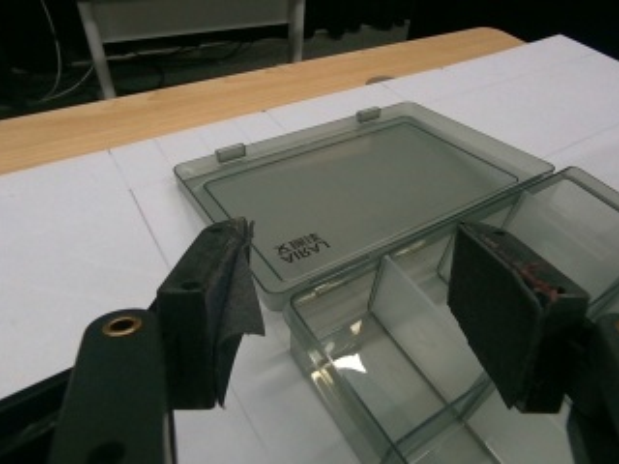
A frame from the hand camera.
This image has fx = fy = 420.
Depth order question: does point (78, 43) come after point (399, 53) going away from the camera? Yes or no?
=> yes
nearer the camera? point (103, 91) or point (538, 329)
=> point (538, 329)
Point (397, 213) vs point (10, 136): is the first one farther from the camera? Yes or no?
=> no
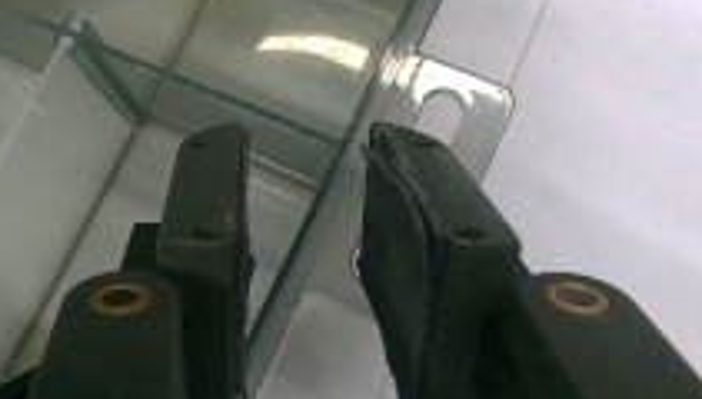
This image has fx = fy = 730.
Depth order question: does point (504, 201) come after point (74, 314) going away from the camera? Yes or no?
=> yes
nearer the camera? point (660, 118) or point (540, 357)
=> point (540, 357)
